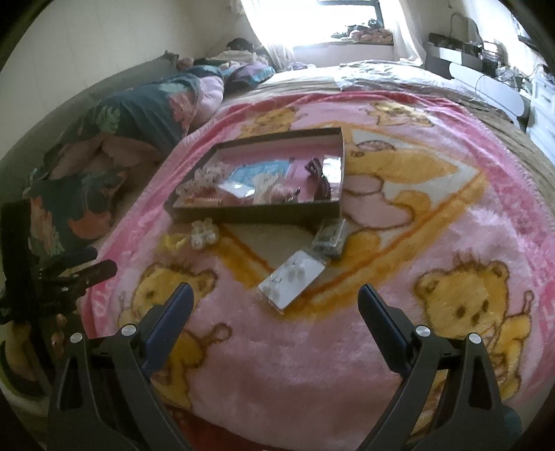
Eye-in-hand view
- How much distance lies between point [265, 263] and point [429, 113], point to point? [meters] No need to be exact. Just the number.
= 0.62
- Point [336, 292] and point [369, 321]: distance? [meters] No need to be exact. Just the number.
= 0.11
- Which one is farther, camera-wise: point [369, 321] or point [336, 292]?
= point [336, 292]
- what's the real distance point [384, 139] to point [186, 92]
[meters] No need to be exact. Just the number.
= 0.64
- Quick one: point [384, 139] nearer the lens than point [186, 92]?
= Yes
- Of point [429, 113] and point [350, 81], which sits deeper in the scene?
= point [350, 81]
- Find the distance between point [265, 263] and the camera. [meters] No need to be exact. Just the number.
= 0.25
